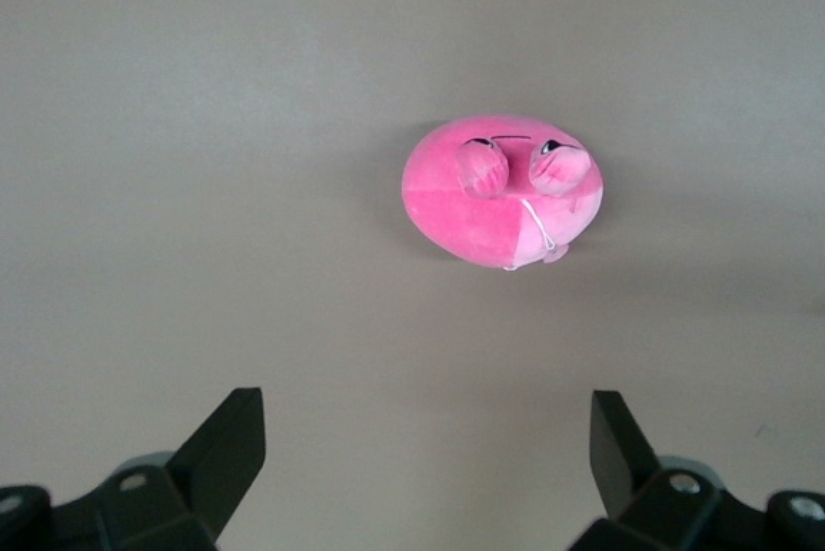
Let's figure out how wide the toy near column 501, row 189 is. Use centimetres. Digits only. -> 17.1
